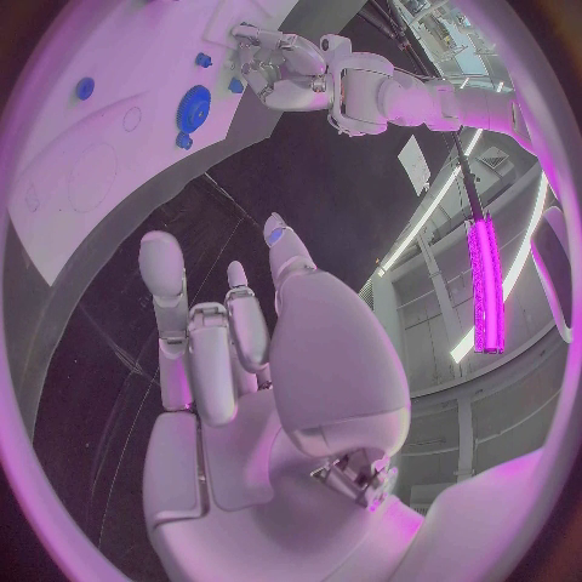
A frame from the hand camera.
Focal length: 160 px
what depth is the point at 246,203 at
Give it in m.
Approximately 0.959 m.

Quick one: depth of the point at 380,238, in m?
Approximately 1.052 m.

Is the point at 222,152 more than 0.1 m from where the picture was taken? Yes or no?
Yes.

